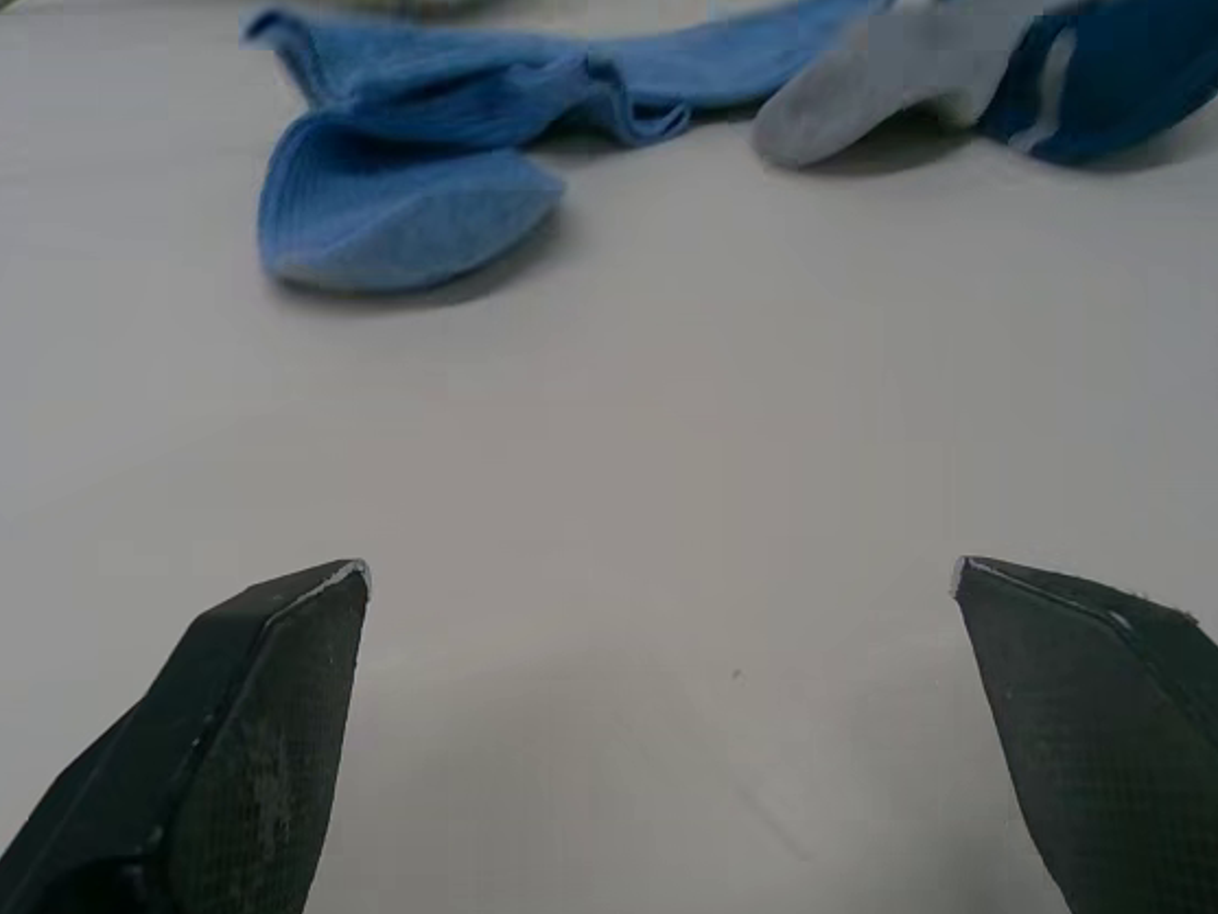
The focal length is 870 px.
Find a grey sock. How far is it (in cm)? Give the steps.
Location: (941, 55)
Endpoints: (757, 118), (1017, 42)
Size in the image = sqrt((1017 - 757)^2 + (118 - 42)^2) = 271 px
Real size: about 7.6 cm
Distance = focal length * real size / size in the image = 870 * 7.6 / 271 = 24.4 cm
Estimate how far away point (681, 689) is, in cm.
12.6
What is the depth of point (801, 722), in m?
0.119
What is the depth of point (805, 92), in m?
0.245
